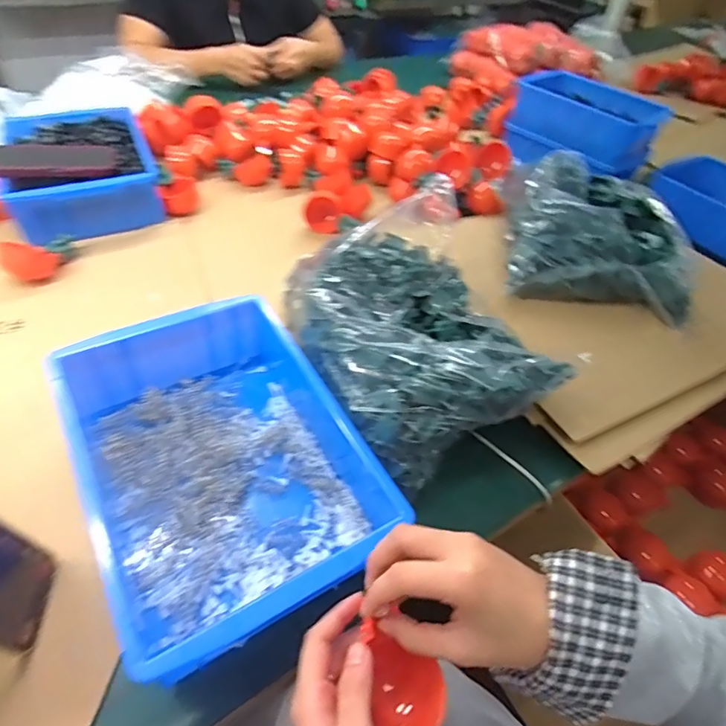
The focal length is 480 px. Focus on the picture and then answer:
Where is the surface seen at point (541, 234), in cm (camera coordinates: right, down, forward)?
(24.3, -17.5, 65.9)

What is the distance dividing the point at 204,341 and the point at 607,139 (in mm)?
818

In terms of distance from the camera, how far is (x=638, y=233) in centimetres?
76.4

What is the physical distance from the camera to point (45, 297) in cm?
62.2

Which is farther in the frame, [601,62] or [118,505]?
[601,62]

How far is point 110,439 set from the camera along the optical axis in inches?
17.84

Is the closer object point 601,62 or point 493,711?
point 493,711

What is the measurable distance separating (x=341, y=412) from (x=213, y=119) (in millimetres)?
719

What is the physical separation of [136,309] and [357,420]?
35.1cm

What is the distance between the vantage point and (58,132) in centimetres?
82.7

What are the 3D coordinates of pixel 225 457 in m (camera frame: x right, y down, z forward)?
(-0.128, 0.088, 0.453)

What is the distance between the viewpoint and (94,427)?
18.26 inches

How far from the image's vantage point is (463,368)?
44.6 cm

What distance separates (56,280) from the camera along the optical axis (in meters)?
0.645

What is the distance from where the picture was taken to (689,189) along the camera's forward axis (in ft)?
2.794

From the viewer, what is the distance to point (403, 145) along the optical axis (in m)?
0.850

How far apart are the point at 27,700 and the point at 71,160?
710 mm

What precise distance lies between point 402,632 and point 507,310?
521 millimetres

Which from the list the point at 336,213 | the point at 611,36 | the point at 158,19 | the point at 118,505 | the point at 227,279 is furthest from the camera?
the point at 611,36

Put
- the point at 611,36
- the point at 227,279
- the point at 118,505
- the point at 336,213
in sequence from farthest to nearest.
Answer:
the point at 611,36 → the point at 336,213 → the point at 227,279 → the point at 118,505

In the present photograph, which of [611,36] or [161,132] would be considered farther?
[611,36]

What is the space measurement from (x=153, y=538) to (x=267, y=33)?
1320mm

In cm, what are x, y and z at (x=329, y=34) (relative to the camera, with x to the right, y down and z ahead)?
(-9.3, -91.9, 135.7)
